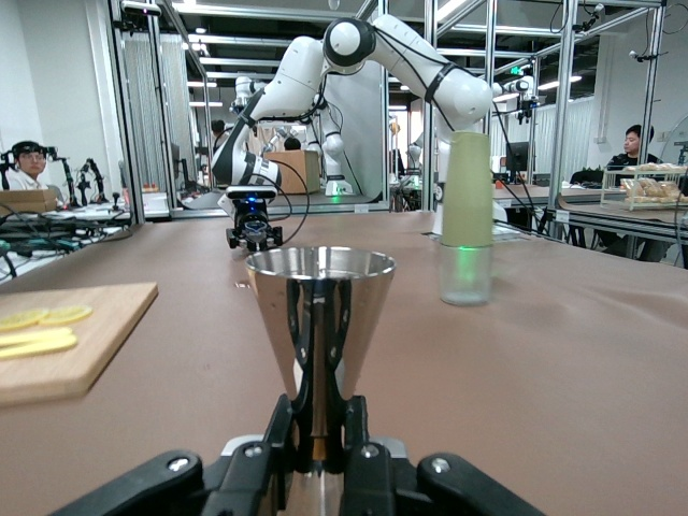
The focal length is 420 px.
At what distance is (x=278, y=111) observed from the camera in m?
0.979

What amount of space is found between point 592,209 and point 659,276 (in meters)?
1.197

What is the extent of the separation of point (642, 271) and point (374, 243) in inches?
22.81

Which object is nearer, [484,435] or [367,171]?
[484,435]

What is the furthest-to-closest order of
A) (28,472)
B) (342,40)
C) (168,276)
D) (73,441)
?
(342,40) → (168,276) → (73,441) → (28,472)

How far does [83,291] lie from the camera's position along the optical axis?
0.632 m

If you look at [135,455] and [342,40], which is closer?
[135,455]

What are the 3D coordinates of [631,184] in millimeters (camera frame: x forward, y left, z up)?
(1720, -1183, 325)

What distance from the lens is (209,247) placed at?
3.534ft

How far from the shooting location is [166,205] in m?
2.396

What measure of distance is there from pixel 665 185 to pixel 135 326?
1.993 meters

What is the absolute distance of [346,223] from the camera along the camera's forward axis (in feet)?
5.002

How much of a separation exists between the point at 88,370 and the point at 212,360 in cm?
11.0

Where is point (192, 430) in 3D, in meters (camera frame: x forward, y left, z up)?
(0.313, 0.117, -0.127)

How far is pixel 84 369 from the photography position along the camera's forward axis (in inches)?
14.88

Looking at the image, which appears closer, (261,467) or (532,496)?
(261,467)

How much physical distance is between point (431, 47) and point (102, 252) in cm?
94.1

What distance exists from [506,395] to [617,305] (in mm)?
315

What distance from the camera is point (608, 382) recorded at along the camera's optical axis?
36.8 cm

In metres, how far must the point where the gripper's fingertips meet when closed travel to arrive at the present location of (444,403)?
0.206

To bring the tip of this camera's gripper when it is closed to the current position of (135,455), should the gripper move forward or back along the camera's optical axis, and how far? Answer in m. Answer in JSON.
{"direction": "forward", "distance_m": 0.122}

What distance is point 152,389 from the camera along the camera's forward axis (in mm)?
373

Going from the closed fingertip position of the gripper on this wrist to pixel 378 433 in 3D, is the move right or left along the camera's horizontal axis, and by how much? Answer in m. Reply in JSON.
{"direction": "right", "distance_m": 0.033}

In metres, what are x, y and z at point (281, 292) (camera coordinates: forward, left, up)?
(0.110, 0.017, -0.008)

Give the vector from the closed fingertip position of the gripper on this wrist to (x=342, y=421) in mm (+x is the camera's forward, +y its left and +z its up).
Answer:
(-35, -9, 13)

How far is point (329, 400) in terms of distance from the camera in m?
0.121

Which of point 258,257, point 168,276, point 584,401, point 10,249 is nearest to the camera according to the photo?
point 258,257
